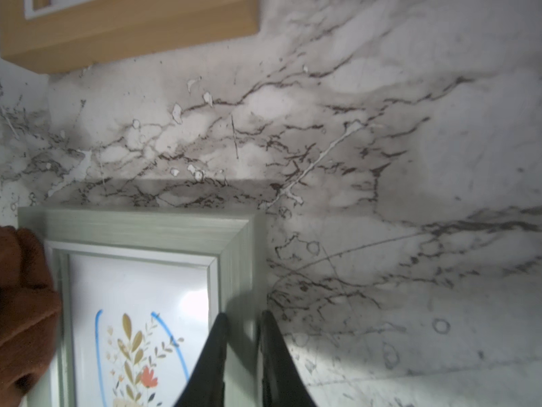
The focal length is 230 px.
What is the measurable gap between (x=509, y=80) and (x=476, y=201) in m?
0.037

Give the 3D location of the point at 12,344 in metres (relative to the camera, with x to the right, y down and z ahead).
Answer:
(-0.125, 0.064, 0.097)

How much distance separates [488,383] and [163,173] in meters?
0.153

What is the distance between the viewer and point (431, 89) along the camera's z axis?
0.087 m

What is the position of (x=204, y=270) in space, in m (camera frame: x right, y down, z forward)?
(-0.029, 0.027, 0.097)

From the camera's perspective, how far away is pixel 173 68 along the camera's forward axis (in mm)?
104

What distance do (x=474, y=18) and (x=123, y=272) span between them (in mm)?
174

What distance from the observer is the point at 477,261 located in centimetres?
9.0

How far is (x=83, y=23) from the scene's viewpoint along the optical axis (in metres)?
0.092

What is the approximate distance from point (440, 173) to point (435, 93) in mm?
26

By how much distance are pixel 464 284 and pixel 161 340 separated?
0.134 m

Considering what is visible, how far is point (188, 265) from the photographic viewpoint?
98mm

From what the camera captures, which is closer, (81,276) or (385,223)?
(385,223)

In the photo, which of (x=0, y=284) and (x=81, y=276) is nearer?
(x=0, y=284)

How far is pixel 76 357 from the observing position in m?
0.128

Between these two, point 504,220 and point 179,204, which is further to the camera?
point 179,204

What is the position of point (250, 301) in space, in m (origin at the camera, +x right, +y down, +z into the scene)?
(-0.009, 0.035, 0.088)

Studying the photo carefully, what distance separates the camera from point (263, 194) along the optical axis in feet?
0.336

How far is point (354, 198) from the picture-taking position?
96 millimetres

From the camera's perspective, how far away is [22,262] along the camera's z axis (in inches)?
4.15

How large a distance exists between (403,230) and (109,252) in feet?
0.428
